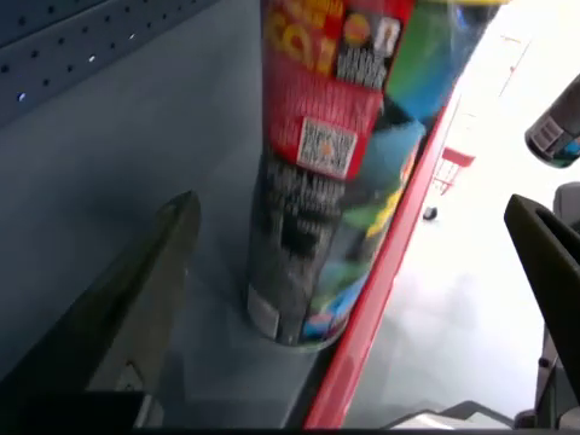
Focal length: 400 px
Could you work out the distance between the surface at column 106, row 202 and the surface at column 169, row 123? Report lengths in centimeters.
Answer:
9.3 centimetres
Compare the depth of the surface at column 106, row 202 and the surface at column 430, row 417; which is closer to the camera?
Answer:
The surface at column 106, row 202
Let me know the depth of the surface at column 401, row 220. Report lengths in centimeters.
Answer:
30.3 centimetres
What is the depth value of the surface at column 390, row 87? Report lengths in centimeters.
Answer:
11.1 centimetres
From this vantage point, how far off is the surface at column 169, row 123? Report lengths in centimeters.
Answer:
34.4 centimetres
i need the depth for the surface at column 30, row 29
Report lengths in centimeters.
Answer:
30.9 centimetres
